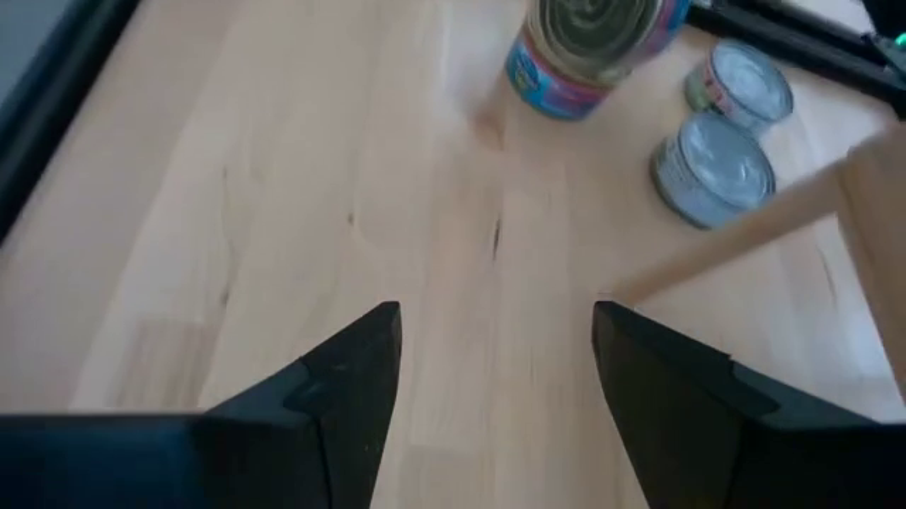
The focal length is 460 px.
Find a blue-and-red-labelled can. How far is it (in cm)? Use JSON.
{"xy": [564, 98], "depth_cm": 32.1}
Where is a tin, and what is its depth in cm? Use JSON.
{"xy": [712, 171], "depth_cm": 31.9}
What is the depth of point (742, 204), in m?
0.317
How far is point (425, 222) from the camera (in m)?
0.271
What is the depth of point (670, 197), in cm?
33.3
